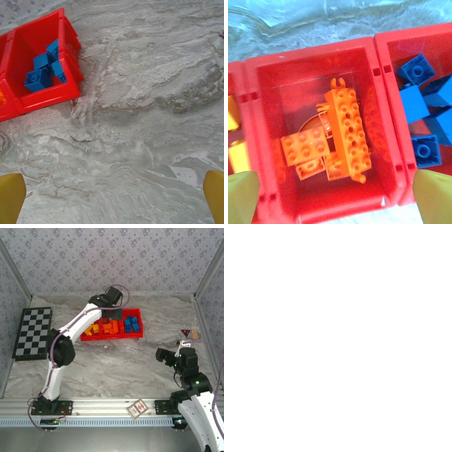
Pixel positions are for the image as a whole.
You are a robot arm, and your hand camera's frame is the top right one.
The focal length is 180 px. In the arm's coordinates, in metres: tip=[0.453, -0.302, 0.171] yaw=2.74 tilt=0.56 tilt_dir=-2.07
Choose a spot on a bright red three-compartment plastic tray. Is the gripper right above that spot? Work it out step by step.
Bright red three-compartment plastic tray: pixel (386, 116)
Going straight down, the gripper lands at: (329, 155)
Offset right in the picture ≈ 0.050 m
Offset up in the picture ≈ 0.039 m
Picture right, in the arm's axes = (cos(yaw), sin(yaw)) = (cos(2.74), sin(2.74)) = (-0.920, 0.391)
Picture up, in the arm's axes = (-sin(yaw), cos(yaw)) = (-0.391, -0.920)
Move = offset right * picture right + offset up * picture up = 0.050 * (-0.920, 0.391) + 0.039 * (-0.391, -0.920) = (-0.061, -0.016) m
Goal = tip + move = (0.453, -0.302) + (-0.061, -0.016) = (0.392, -0.318) m
Length of the move = sqrt((-0.061)^2 + (-0.016)^2) = 0.063 m
Lined up (within 0.02 m)? 0.063 >= 0.02, so no
